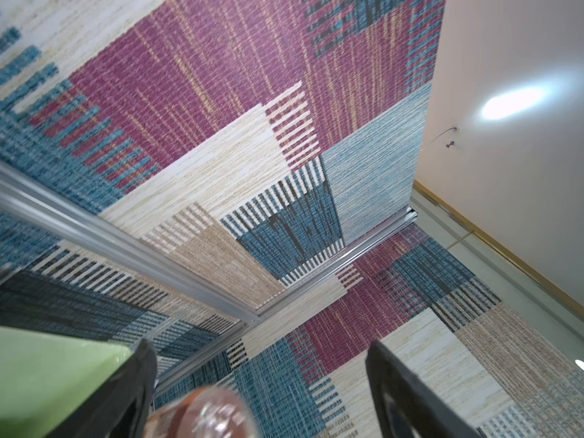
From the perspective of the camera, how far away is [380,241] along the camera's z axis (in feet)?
2.54

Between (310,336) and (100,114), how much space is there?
2.224 ft

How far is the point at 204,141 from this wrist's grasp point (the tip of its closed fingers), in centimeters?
28.6

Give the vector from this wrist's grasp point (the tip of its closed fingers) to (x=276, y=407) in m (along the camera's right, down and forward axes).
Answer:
(-0.032, 0.413, 0.560)

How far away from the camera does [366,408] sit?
604 mm

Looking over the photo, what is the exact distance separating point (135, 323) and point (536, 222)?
2.43m

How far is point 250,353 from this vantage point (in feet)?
2.42

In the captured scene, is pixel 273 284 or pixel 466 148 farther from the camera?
pixel 466 148

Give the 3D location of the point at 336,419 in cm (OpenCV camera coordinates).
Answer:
(10.1, 44.1, 61.0)

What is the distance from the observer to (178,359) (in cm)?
74.1

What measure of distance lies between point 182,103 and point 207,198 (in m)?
0.15

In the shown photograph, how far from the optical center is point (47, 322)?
1.305 feet

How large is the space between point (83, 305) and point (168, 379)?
47.1 cm

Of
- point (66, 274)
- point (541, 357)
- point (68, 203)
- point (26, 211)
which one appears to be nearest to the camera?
point (26, 211)

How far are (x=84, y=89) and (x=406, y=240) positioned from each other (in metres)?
0.78

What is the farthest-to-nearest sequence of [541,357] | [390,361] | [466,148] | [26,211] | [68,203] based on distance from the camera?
[466,148] → [541,357] → [68,203] → [26,211] → [390,361]

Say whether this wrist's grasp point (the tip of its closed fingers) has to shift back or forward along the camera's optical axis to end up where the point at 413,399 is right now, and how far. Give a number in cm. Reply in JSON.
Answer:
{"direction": "back", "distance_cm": 2.1}

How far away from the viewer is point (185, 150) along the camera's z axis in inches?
12.28

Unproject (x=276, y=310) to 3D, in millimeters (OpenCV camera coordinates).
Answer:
(-52, 256, 749)

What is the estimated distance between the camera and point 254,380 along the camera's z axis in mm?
701

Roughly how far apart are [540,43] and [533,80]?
171mm

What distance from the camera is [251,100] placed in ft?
1.01

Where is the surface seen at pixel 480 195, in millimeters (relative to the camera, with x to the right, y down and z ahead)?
(1460, -182, 2134)

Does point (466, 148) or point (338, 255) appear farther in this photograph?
point (466, 148)

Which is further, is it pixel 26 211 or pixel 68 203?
pixel 68 203

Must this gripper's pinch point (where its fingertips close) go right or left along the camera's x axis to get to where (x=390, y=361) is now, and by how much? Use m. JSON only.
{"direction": "right", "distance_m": 0.044}

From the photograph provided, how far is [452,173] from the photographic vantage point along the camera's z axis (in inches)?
87.51
